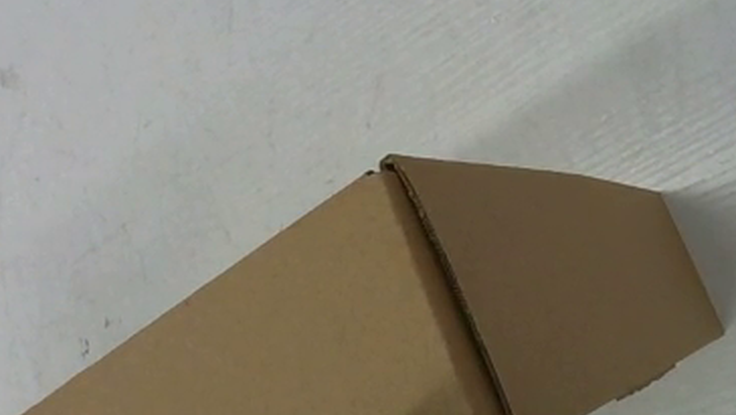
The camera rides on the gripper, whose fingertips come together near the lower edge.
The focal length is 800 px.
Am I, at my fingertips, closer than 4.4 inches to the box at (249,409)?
Yes

